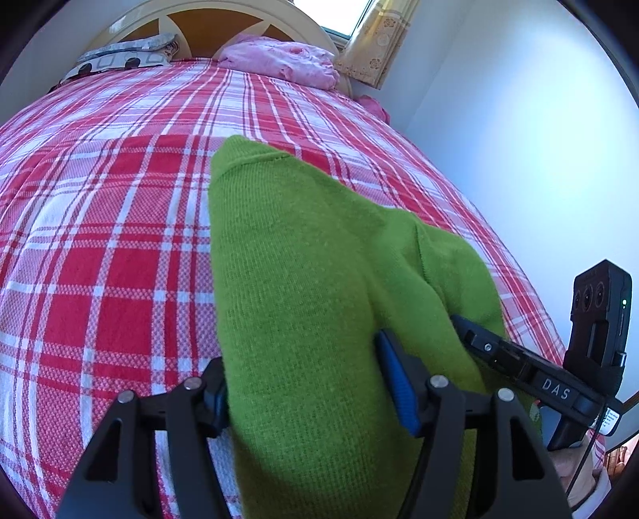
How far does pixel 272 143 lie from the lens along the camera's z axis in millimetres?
278

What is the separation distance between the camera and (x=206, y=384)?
0.08 metres

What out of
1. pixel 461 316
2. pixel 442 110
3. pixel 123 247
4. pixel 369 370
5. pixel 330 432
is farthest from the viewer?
pixel 442 110

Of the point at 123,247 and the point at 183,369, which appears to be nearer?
the point at 183,369

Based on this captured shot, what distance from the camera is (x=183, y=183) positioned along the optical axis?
7.06 inches

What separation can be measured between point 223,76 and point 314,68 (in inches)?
18.18

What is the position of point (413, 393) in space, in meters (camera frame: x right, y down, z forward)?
(0.035, 0.040, 0.072)

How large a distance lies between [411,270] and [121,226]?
0.661ft

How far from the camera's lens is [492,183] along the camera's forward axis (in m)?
1.09

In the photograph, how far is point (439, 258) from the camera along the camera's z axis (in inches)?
6.74

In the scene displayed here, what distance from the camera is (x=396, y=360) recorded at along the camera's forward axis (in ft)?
0.30

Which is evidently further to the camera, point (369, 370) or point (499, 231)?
point (499, 231)

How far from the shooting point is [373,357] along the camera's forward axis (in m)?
0.10

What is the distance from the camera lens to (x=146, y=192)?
15.9cm

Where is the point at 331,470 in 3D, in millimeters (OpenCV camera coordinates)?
(7, 69, 66)

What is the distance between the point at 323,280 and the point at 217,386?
0.06 meters

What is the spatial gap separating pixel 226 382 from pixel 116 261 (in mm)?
105

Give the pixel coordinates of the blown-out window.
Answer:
[331, 13]
